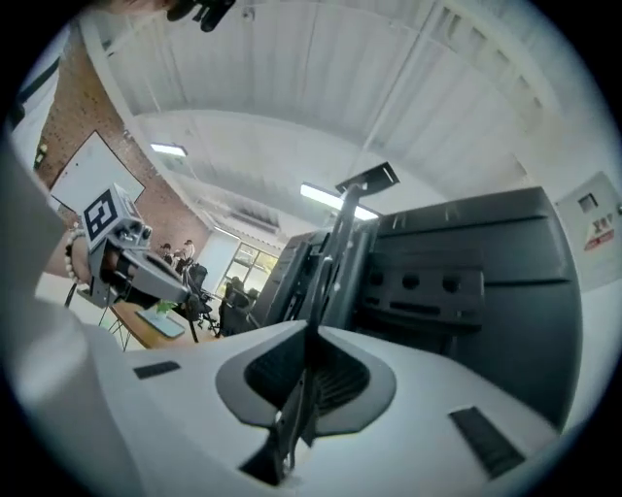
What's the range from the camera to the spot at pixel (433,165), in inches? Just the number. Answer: 47.0
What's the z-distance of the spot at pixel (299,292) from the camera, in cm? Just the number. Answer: 42.5
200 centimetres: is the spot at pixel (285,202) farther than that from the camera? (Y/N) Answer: Y
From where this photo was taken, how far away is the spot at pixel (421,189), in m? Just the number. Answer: 1.443
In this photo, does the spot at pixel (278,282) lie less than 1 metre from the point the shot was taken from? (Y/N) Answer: Y
